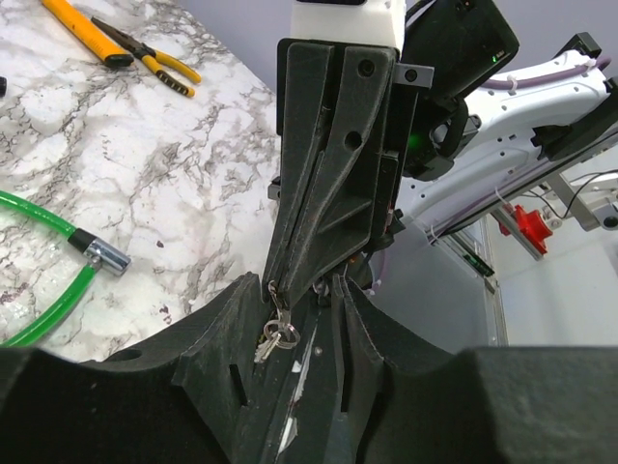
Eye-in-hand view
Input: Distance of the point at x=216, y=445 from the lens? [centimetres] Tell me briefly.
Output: From the viewpoint of this photo, the point at x=216, y=445 is 8.7 cm away.
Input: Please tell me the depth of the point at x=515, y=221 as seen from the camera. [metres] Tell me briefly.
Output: In this image, the depth of the point at x=515, y=221 is roughly 1.354 m.
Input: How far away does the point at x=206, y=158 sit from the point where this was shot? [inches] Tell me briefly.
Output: The camera is separated from the point at x=206, y=158 by 21.8 in.
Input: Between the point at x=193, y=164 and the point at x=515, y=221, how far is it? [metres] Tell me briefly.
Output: Straight-line distance, the point at x=515, y=221 to the point at x=193, y=164: 1.218 m.
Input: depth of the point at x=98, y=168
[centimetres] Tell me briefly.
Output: Along the camera's viewing axis, the point at x=98, y=168 is 43.3 cm out.
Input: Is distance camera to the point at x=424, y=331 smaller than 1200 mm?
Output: yes
